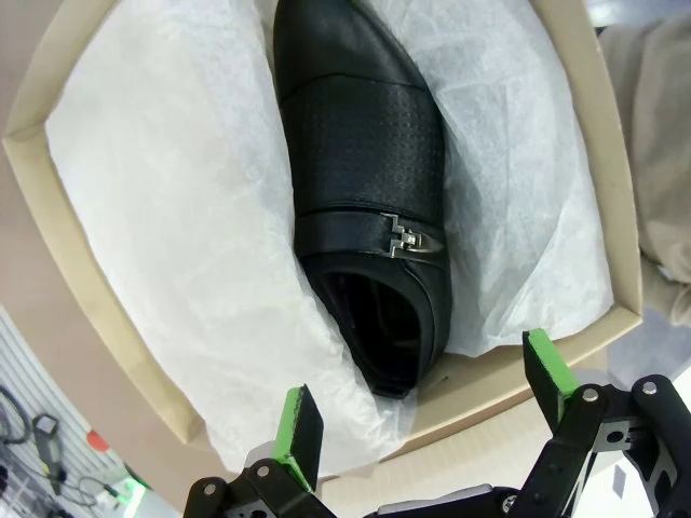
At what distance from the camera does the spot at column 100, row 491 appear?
59.1 cm
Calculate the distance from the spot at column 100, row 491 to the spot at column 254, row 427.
63.6 cm
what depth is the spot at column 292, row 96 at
20.8 cm
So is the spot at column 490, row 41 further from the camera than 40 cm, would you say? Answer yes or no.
No
